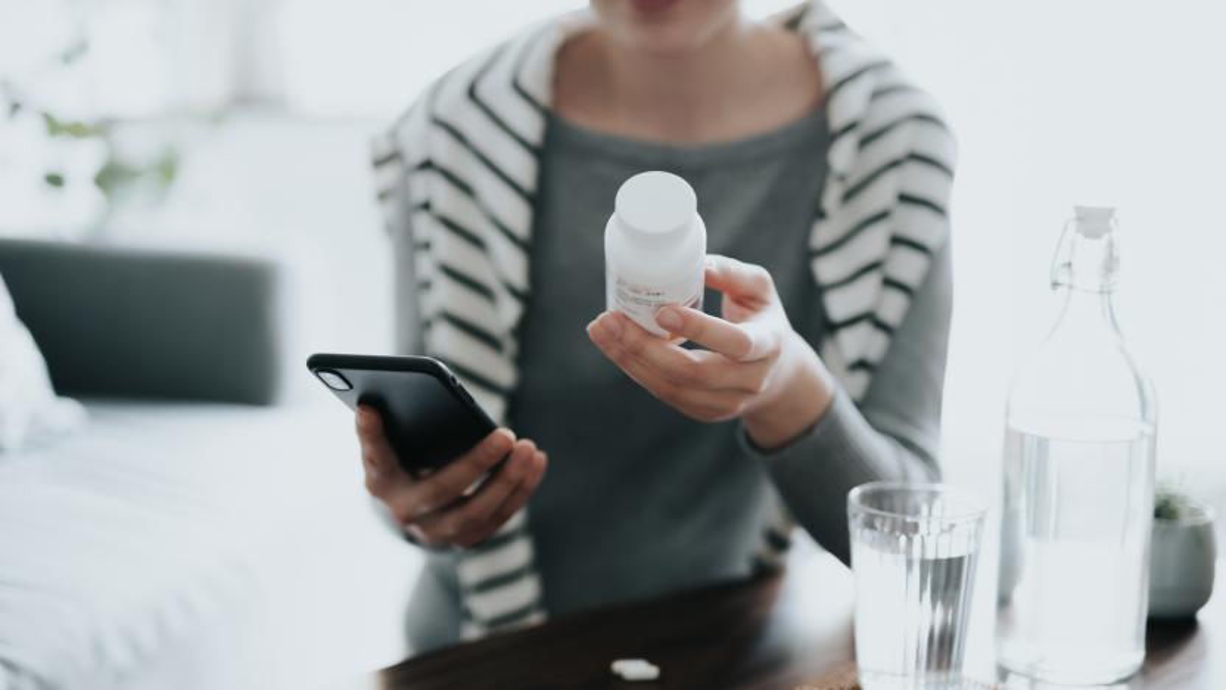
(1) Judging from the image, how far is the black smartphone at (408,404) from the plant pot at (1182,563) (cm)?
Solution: 47.6 cm
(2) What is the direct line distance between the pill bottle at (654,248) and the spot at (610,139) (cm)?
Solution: 46.8 cm
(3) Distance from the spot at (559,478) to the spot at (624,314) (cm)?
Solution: 46.7 cm
